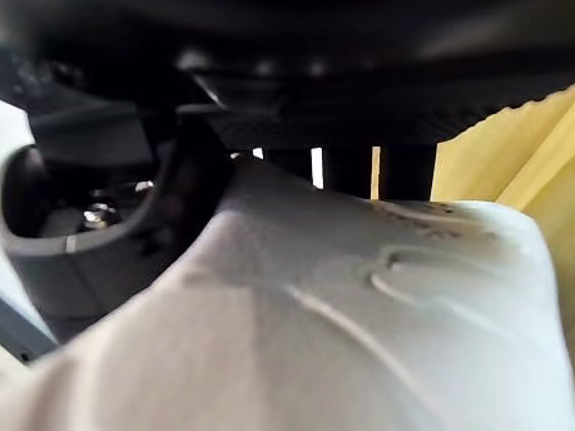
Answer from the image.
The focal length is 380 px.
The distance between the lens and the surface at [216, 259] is 58 millimeters.
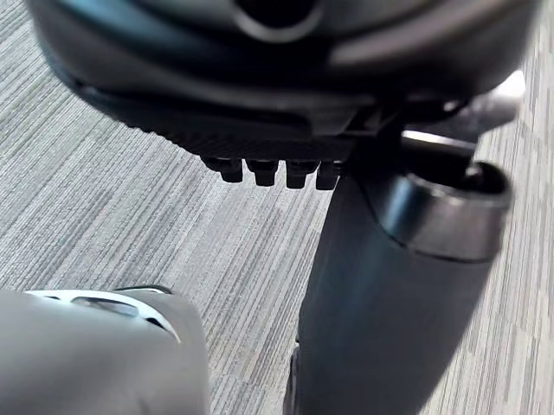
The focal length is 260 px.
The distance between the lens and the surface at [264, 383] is 523 millimeters.
